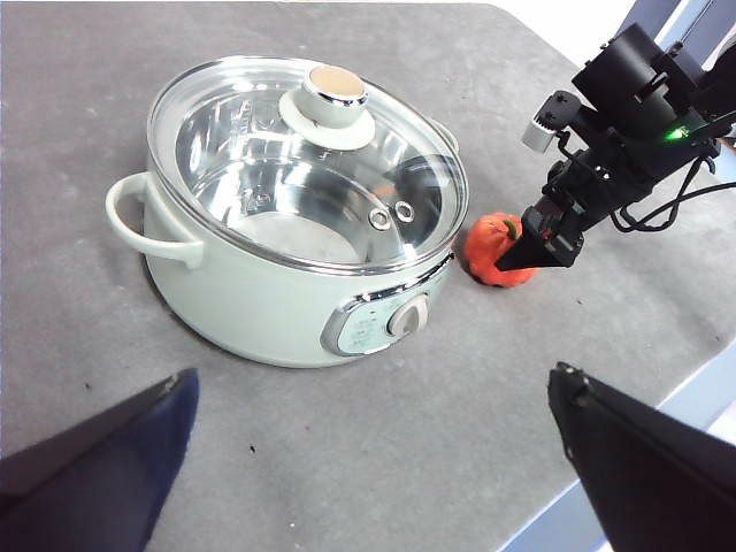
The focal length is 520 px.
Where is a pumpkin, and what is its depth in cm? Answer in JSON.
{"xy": [492, 244], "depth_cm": 52.7}
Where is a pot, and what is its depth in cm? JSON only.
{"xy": [259, 292], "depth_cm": 34.1}
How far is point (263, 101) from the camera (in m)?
0.446
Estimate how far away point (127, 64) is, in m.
0.634
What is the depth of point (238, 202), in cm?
49.0
